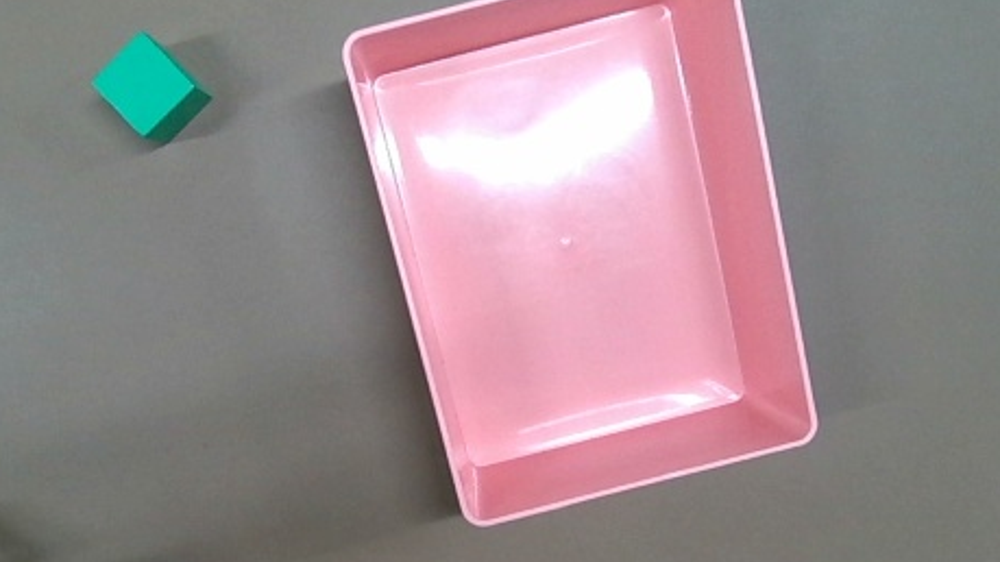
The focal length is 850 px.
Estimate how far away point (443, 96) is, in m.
0.600
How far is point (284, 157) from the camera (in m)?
0.606
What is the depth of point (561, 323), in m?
0.634
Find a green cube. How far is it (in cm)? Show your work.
Position in the image: (144, 83)
Opposite edges: (124, 117), (178, 63)
Size in the image = sqrt((178 - 124)^2 + (117 - 63)^2) = 76 px
True size: about 5.1 cm
Distance from the camera = focal length * true size / size in the image = 850 * 5.1 / 76 = 57.0 cm
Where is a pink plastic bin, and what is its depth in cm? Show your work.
Position in the image: (565, 138)
Opposite edges: (403, 283), (772, 188)
Size in the image = sqrt((772 - 403)^2 + (283 - 188)^2) = 381 px
True size: about 26.0 cm
Distance from the camera = focal length * true size / size in the image = 850 * 26.0 / 381 = 58.0 cm
